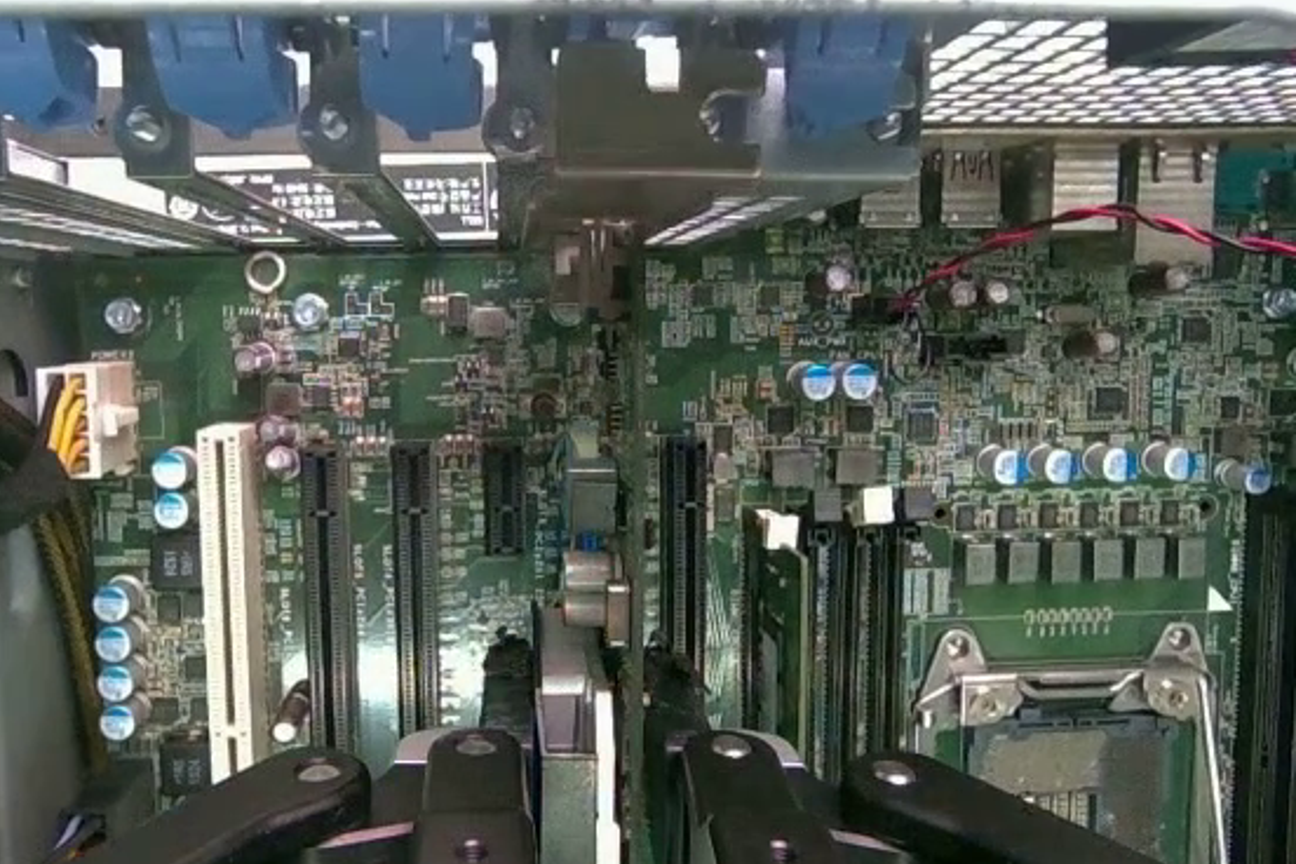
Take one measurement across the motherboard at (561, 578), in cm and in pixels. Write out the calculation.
True span ≈ 26.6 cm
Edges: (130, 604), (1246, 537)
Apparent span = sqrt((1246 - 130)^2 + (604 - 537)^2) = 1118 px
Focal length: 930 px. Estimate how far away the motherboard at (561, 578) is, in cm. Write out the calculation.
Depth = focal length * true span / apparent span = 930 * 26.6 / 1118 = 22.1 cm
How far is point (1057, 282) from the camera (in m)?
0.216
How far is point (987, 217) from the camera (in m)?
0.199
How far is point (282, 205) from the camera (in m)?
0.137
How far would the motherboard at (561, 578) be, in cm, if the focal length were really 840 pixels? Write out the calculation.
Depth = focal length * true span / apparent span = 840 * 26.6 / 1118 = 20.0 cm
